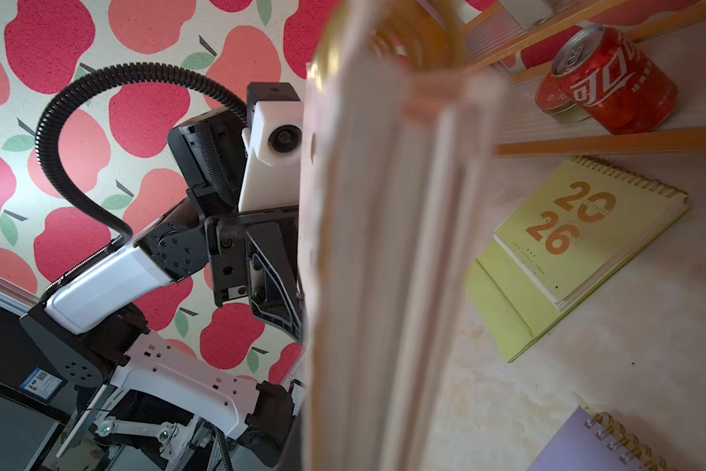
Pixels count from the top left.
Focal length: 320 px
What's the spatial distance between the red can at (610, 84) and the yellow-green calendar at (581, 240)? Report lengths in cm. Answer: About 14.8 cm
